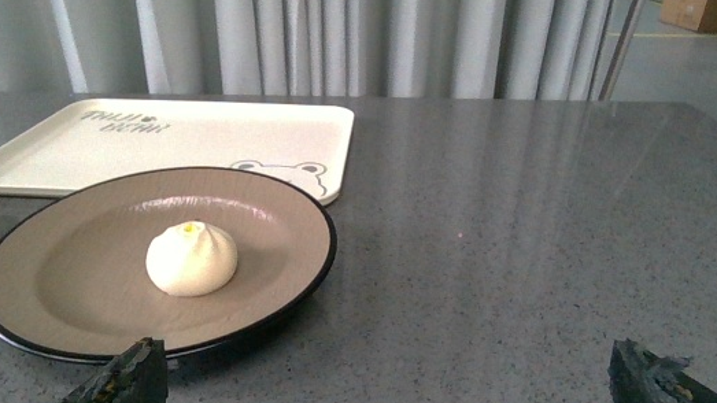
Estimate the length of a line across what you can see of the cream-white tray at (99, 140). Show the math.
True span ≈ 37.3 cm
Edges: (2, 145), (346, 154)
Apparent span = √((346 − 2)² + (154 − 145)²) = 344 px
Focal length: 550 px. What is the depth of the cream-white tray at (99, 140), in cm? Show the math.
Distance from the camera = focal length × true span / apparent span = 550 × 37.3 / 344 = 59.6 cm
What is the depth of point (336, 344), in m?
0.340
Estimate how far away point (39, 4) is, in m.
0.780
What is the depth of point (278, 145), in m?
0.616
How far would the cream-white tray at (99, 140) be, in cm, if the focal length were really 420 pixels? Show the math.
Distance from the camera = focal length × true span / apparent span = 420 × 37.3 / 344 = 45.5 cm
